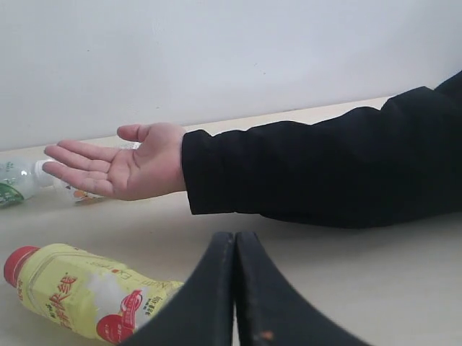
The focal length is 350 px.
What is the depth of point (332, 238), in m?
0.383
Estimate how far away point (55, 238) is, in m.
0.449
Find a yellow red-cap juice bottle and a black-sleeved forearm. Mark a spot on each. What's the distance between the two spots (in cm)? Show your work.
Yellow red-cap juice bottle: pixel (79, 291), depth ≈ 28.8 cm
Black-sleeved forearm: pixel (324, 165), depth ≈ 30.9 cm
Difference in the image plane ≈ 22.6 cm
Depth difference = 30.9 − 28.8 = 2.1 cm
Straight-line distance = √(difference in the image plane² + depth difference²) = √(22.6² + 2.1²) = 22.7 cm
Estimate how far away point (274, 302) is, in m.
0.076
